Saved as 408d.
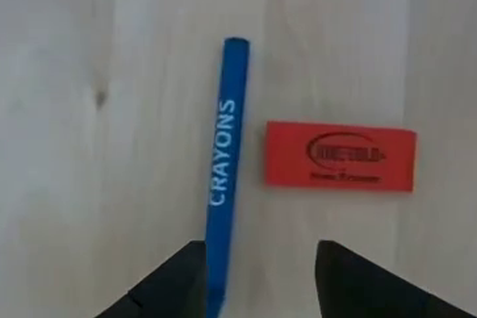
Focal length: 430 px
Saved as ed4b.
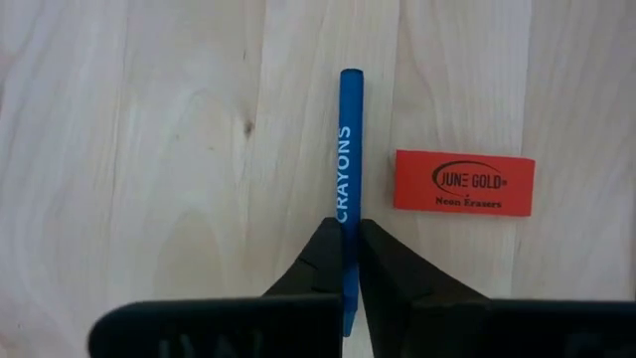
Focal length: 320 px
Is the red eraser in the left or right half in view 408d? right
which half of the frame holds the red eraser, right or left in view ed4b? right
